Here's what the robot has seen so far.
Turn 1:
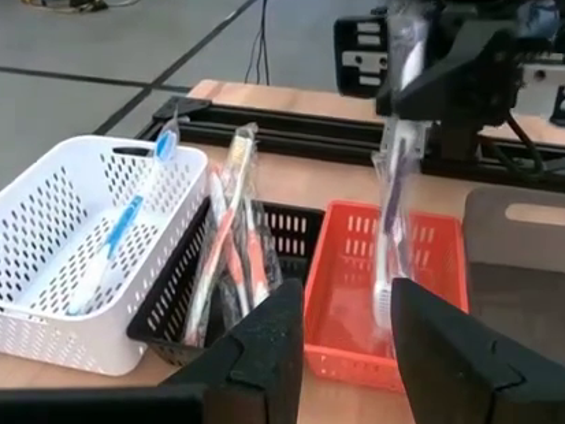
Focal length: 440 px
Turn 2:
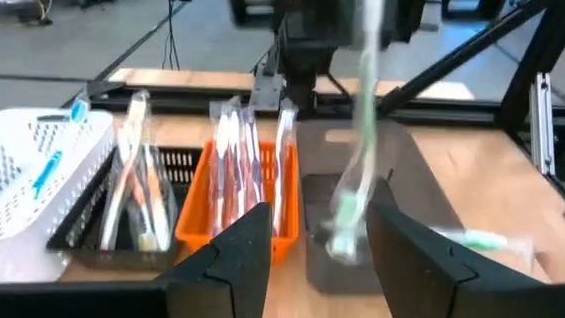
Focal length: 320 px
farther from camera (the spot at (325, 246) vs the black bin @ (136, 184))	the black bin @ (136, 184)
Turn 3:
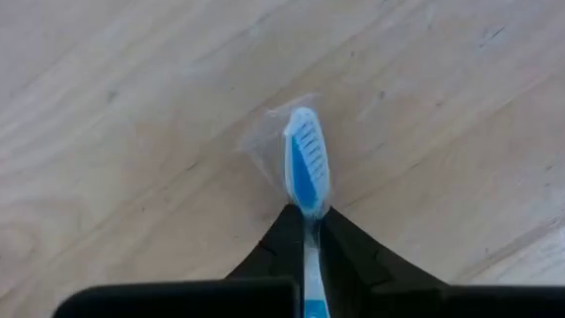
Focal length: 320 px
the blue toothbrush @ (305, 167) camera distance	3.8 inches
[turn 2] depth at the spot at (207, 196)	14.5 inches
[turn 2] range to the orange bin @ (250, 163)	15.0 inches
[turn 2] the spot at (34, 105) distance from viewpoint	85.5 inches
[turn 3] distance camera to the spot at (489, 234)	4.4 inches
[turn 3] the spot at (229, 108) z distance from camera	3.9 inches
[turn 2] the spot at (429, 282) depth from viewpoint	2.7 inches
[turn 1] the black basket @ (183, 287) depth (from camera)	14.1 inches
